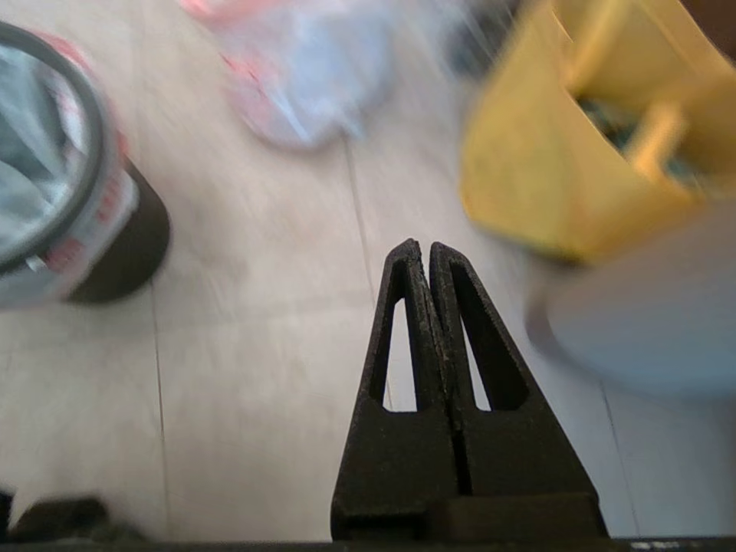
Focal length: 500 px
Out of the surface at (138, 70) and the yellow bag at (586, 176), closest to the camera is the yellow bag at (586, 176).
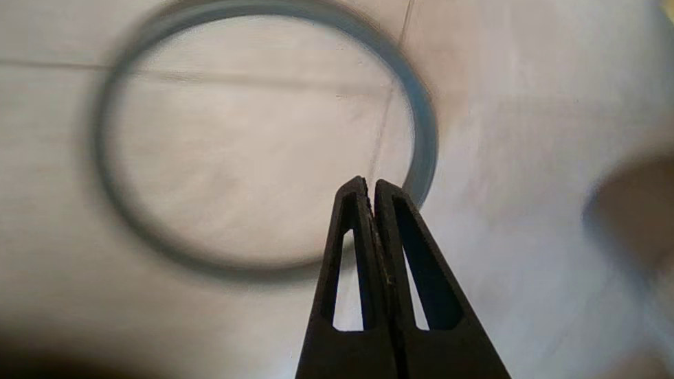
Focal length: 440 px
Out of the surface at (8, 158) and the surface at (2, 286), closest to the camera is the surface at (8, 158).
